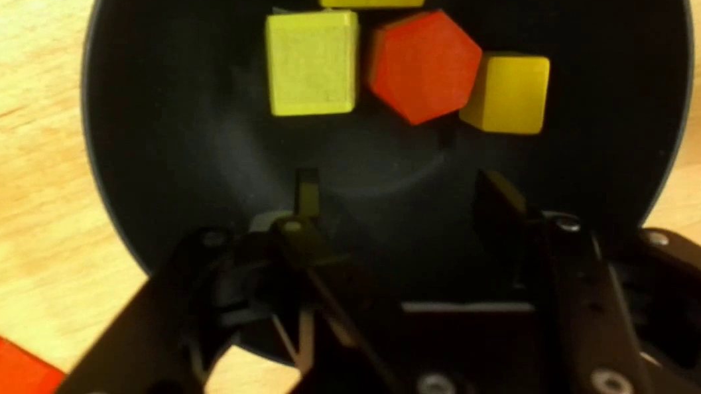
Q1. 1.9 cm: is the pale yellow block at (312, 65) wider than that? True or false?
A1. true

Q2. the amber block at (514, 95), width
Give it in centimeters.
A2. I'd put it at 2.5 cm.

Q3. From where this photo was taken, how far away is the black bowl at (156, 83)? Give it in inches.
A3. Somewhere near 6.5 in.

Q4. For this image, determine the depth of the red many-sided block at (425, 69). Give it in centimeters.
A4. Depth: 16.9 cm.

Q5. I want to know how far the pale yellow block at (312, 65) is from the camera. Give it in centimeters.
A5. That's 16.7 cm.

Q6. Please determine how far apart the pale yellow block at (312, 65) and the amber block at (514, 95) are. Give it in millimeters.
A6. That's roughly 72 mm.

